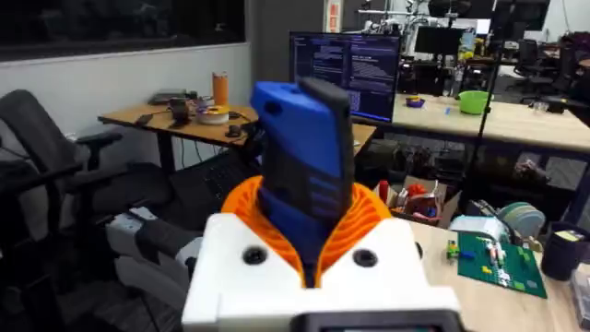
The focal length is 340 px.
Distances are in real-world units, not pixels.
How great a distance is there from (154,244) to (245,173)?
2.308ft

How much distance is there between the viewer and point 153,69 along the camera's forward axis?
2545 mm

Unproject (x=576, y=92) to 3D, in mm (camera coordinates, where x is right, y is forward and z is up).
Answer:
(3756, 4553, 929)

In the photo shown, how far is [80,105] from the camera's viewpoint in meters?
2.121

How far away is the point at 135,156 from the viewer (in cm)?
259.6

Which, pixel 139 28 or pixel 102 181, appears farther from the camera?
pixel 139 28

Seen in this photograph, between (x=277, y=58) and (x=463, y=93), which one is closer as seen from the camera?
(x=463, y=93)

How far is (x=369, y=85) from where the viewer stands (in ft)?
4.894

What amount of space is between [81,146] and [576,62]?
21.232 ft

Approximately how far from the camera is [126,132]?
248.9 centimetres

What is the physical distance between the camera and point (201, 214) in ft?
3.083

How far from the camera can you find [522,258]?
0.756 meters

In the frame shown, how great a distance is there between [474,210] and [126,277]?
965 millimetres

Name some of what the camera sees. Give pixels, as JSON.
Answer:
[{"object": "screwdriver", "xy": [304, 157]}]

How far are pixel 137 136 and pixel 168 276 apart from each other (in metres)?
2.386

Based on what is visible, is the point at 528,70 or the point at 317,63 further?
the point at 528,70

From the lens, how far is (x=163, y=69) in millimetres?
2630

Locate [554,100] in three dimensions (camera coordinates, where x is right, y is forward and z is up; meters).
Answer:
(1.810, 2.384, 0.428)
